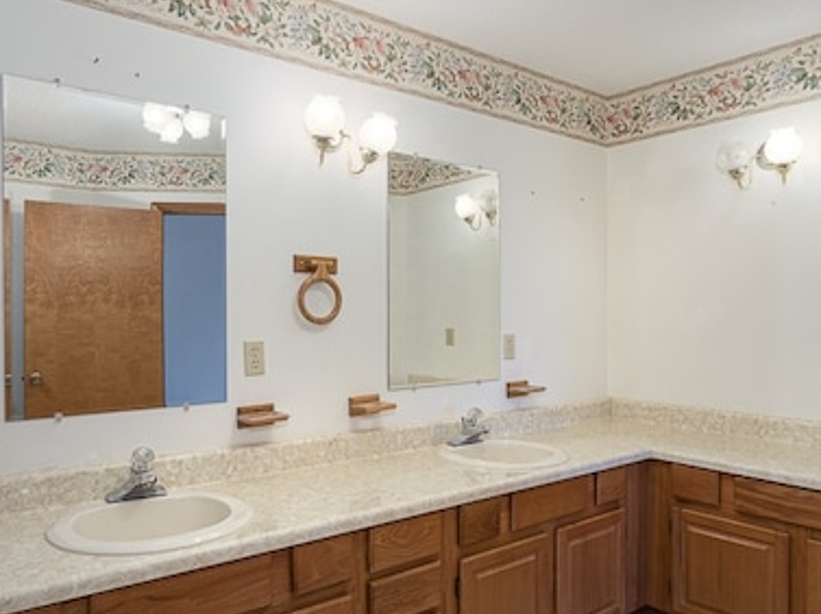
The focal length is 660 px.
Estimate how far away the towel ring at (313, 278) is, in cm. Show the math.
Edge pixels: (315, 255), (320, 326)
Actual size ≈ 24.3 cm
Size in the image = √((320 − 315)² + (326 − 255)²) = 71 px
Distance = focal length × actual size ÷ size in the image = 660 × 24.3 ÷ 71 = 225.9 cm
